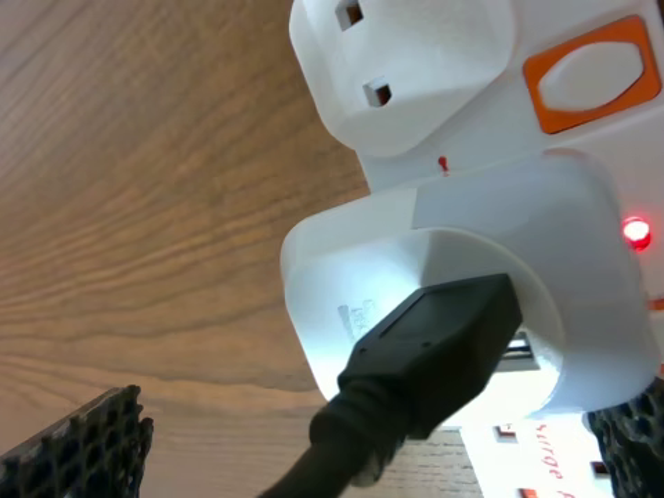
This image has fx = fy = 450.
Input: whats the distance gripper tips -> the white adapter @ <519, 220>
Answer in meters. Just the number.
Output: 0.05
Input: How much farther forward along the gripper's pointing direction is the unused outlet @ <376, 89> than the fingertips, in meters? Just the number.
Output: 0.03
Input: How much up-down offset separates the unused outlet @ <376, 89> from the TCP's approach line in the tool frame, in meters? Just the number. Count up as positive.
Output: +0.06
